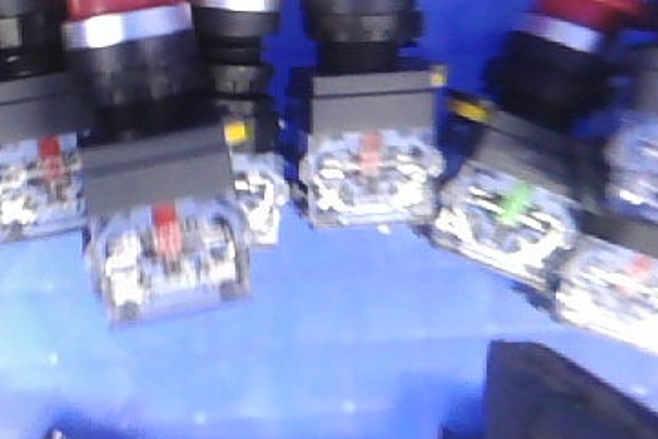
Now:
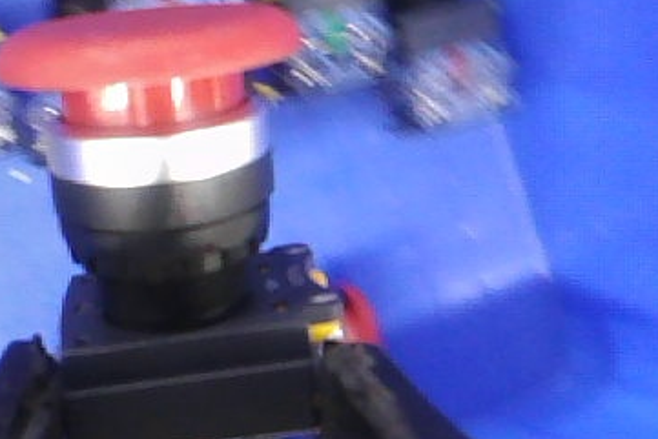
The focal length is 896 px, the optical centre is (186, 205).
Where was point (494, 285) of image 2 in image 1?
out of view
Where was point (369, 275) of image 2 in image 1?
out of view
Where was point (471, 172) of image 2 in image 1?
out of view
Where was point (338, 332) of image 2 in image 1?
moved
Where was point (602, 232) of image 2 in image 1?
out of view
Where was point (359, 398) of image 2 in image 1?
on the gripper
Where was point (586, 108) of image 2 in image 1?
out of view
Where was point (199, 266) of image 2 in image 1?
moved
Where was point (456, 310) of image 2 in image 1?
out of view
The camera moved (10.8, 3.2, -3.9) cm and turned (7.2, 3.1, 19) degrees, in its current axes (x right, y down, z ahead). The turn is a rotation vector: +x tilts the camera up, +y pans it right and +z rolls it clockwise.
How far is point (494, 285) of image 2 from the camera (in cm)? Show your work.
In image 1: out of view, so can't triangulate
Depth by eye ≈ 32.7 cm
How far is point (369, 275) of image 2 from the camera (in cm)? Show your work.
In image 1: out of view, so can't triangulate
Depth by eye ≈ 31.7 cm
